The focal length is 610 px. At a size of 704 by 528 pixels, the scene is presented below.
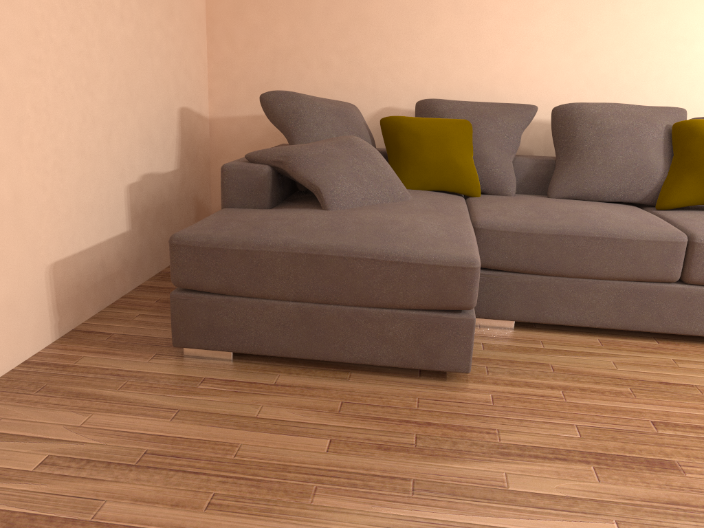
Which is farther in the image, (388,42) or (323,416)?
(388,42)

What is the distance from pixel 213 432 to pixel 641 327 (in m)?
2.10

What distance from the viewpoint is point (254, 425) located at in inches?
84.0

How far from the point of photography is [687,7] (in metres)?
3.84

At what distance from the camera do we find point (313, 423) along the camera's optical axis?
2.16m

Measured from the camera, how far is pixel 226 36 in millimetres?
4263

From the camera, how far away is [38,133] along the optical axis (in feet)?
8.31

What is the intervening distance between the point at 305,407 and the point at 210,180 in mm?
2718

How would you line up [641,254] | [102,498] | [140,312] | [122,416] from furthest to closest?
[140,312]
[641,254]
[122,416]
[102,498]

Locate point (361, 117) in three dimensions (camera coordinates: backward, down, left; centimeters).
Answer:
(-391, -94, -6)

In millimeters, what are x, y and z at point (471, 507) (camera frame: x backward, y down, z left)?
(-1754, 701, -343)

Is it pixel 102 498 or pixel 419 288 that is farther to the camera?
pixel 419 288

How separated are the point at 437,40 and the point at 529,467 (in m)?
3.03

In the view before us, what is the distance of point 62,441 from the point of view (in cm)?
200

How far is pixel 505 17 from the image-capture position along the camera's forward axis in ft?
13.1

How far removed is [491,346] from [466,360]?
1.54 feet

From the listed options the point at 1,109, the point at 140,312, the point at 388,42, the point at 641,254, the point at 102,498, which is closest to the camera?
the point at 102,498

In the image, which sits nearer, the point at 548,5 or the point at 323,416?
the point at 323,416

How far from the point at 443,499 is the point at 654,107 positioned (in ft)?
9.48

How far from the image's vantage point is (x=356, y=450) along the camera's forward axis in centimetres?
201

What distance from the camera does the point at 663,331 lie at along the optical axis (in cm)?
296

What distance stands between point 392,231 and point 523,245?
0.75m

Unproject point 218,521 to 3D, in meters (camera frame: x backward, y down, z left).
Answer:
(-1.66, 0.70, 0.36)
